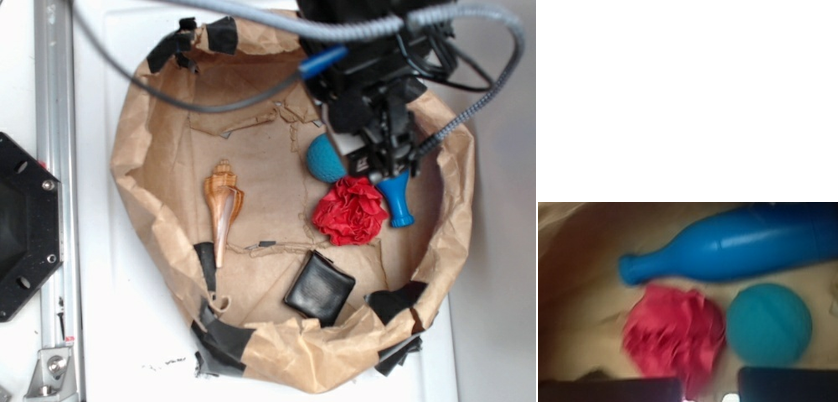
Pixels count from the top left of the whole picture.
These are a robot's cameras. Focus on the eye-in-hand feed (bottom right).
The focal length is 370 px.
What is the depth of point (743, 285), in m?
0.186
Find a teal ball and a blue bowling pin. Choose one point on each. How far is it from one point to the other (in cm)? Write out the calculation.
Teal ball: pixel (769, 324), depth ≈ 16.4 cm
Blue bowling pin: pixel (736, 245), depth ≈ 17.0 cm
Offset across the image ≈ 3.9 cm
Depth offset = 17.0 − 16.4 = 0.6 cm
Straight-line distance = √(offset across the image² + depth offset²) = √(3.9² + 0.6²) = 3.9 cm
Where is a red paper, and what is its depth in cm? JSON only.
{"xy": [675, 334], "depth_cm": 16.8}
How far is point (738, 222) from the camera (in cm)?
17.0
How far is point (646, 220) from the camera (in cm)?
18.7
